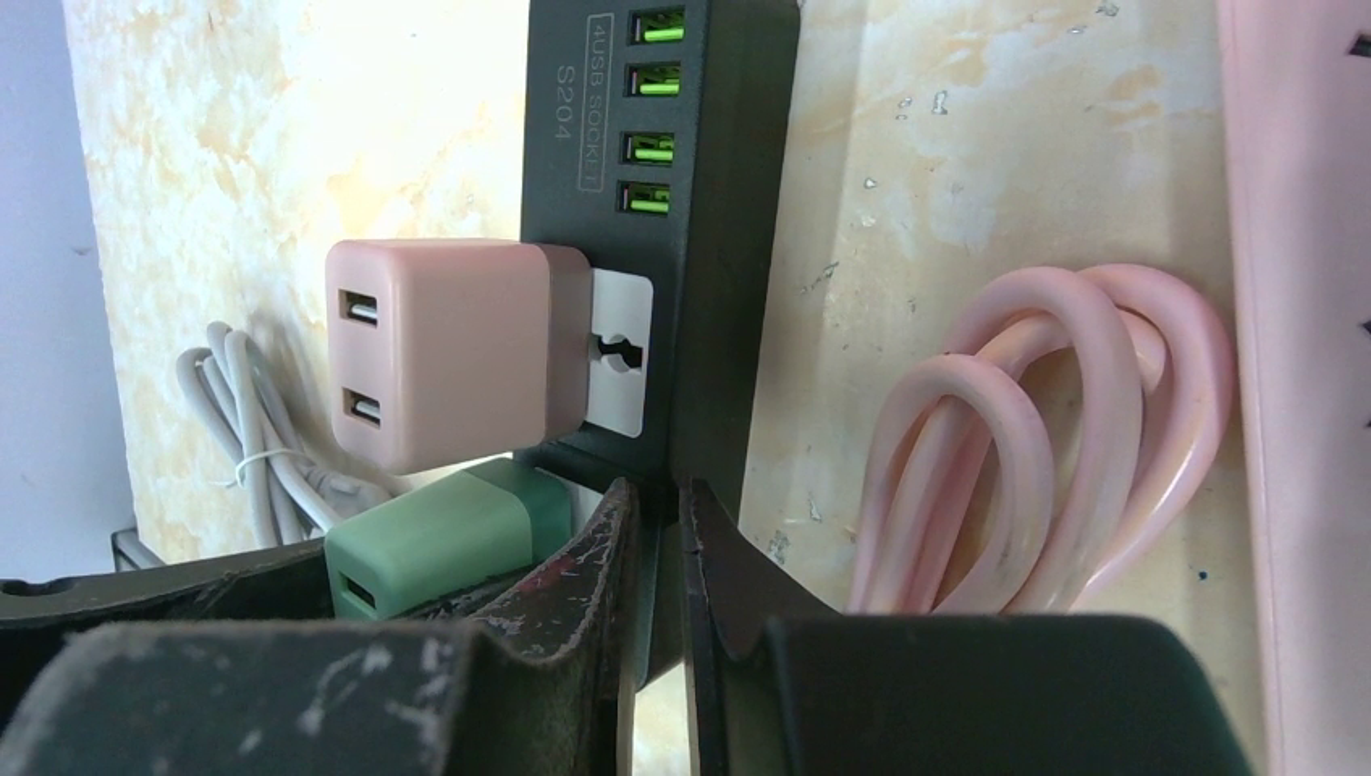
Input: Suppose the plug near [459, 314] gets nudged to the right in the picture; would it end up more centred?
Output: Yes
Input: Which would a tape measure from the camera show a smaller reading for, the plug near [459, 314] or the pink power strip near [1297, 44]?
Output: The pink power strip
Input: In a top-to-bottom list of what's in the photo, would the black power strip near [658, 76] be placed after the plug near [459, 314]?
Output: No
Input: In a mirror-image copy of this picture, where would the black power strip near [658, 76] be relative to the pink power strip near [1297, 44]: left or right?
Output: Right
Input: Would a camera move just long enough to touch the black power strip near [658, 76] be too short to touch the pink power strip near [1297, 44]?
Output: No
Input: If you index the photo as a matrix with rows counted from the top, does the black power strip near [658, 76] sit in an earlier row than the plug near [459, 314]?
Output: Yes
